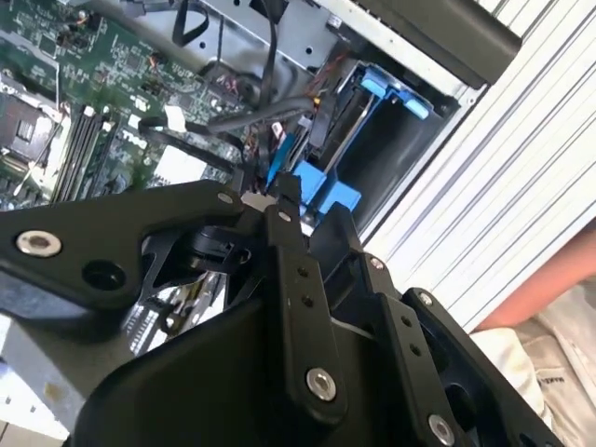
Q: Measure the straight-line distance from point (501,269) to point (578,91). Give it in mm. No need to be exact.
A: Approx. 223 mm.
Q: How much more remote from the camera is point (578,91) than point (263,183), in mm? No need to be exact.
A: Approx. 60 mm.
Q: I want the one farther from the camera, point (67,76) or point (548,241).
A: Point (548,241).
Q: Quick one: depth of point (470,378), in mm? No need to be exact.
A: Approx. 94 mm.
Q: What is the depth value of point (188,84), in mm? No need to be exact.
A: Approx. 358 mm.
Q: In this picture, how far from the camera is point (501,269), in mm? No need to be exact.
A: Approx. 478 mm.
